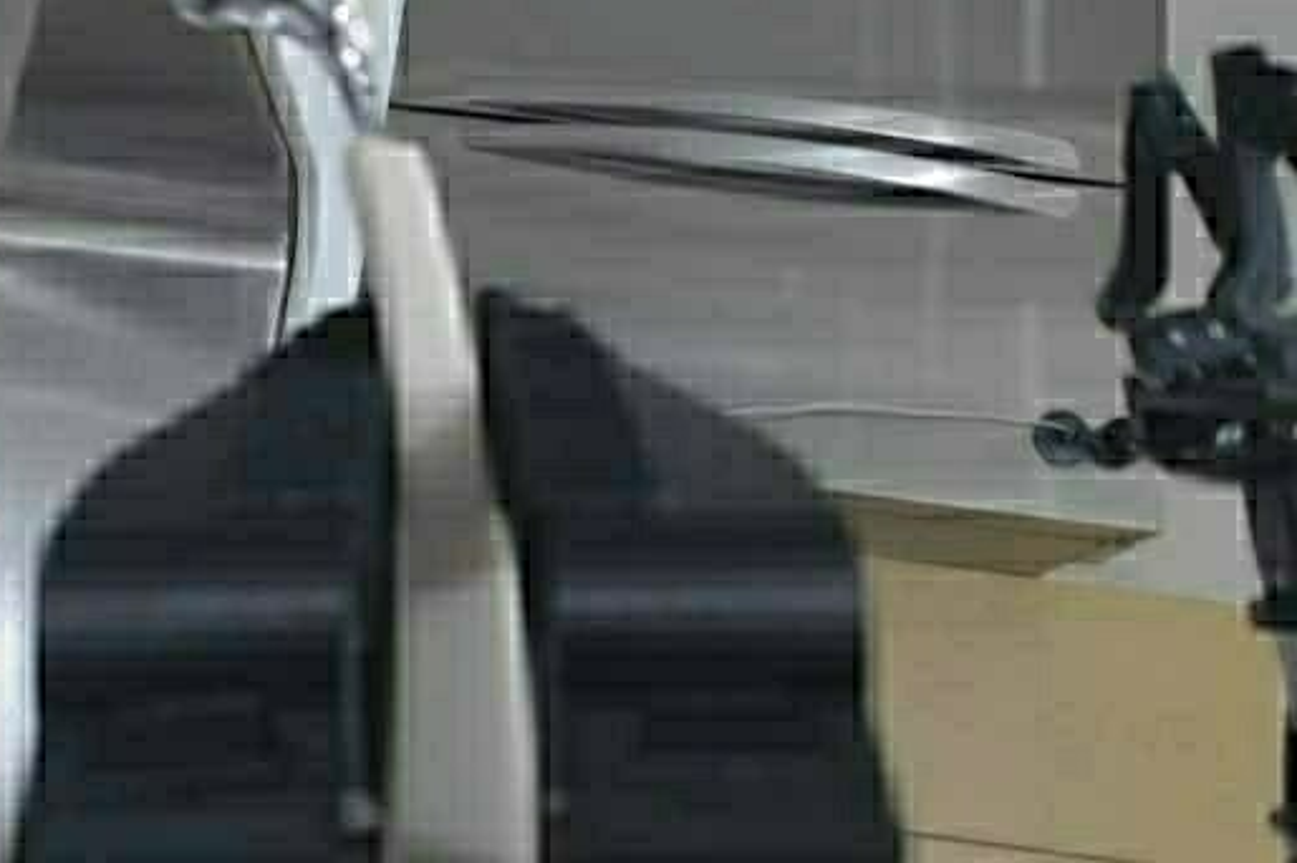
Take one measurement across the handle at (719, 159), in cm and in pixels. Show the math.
Real span ≈ 74.6 cm
Endpoints: (468, 137), (1076, 192)
Apparent span = sqrt((1076 - 468)^2 + (192 - 137)^2) = 610 px
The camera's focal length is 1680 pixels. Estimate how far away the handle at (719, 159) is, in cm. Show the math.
Distance from the camera = focal length * real span / apparent span = 1680 * 74.6 / 610 = 205.5 cm
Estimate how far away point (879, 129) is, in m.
2.04
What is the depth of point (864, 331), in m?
1.99
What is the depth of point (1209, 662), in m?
2.21
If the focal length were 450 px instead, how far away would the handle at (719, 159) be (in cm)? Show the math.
Distance from the camera = focal length * real span / apparent span = 450 * 74.6 / 610 = 55.0 cm
